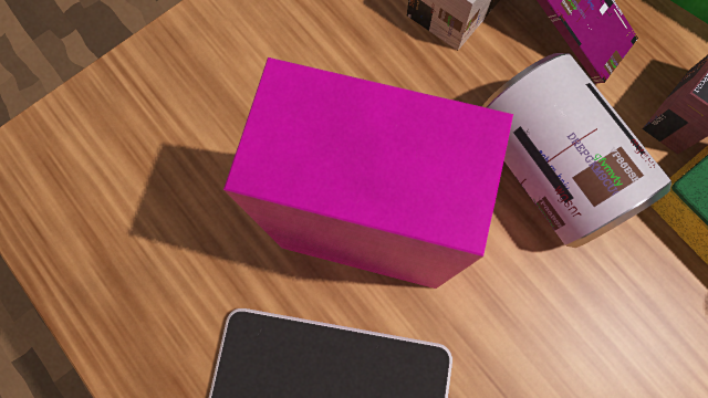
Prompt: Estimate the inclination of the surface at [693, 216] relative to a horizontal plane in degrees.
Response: 89°

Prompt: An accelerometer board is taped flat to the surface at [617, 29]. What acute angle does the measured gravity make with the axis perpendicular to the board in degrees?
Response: 32°

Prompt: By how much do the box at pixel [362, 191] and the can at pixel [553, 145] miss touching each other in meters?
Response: 0.036 meters

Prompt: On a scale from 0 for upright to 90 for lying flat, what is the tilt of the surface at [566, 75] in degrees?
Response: 72°

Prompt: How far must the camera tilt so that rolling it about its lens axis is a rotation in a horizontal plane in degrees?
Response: 14°

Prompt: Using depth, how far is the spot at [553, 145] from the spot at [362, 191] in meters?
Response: 0.158 meters

